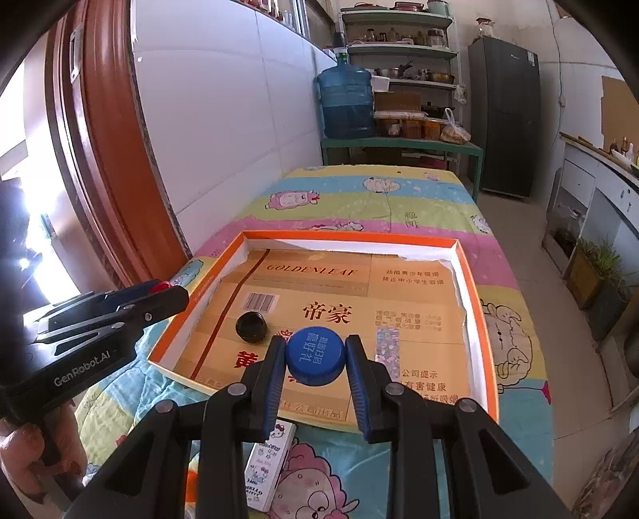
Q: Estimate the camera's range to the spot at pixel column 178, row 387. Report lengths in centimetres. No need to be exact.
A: 20cm.
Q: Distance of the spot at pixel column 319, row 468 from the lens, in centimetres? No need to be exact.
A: 14cm.
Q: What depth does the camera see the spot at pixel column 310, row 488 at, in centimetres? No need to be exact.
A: 13cm.
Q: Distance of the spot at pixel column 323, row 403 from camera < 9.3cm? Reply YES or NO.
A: NO.
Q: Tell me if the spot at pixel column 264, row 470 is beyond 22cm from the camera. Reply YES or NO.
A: NO.
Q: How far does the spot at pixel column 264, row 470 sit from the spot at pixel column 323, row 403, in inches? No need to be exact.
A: 3in.
